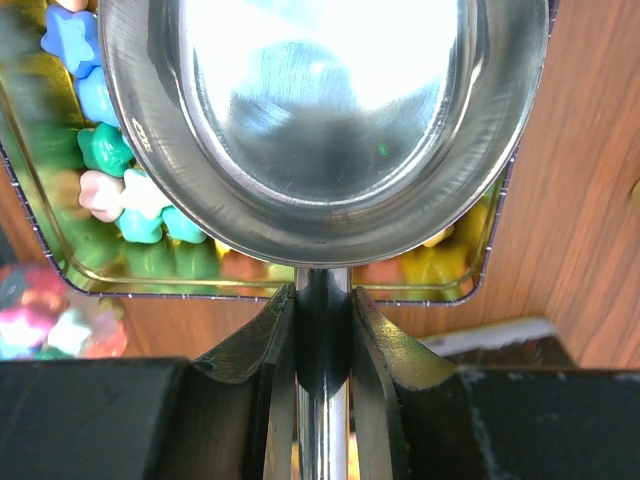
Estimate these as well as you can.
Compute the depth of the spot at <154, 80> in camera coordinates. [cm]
About 10.9 centimeters.
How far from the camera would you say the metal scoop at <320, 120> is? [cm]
About 11.5 centimeters.
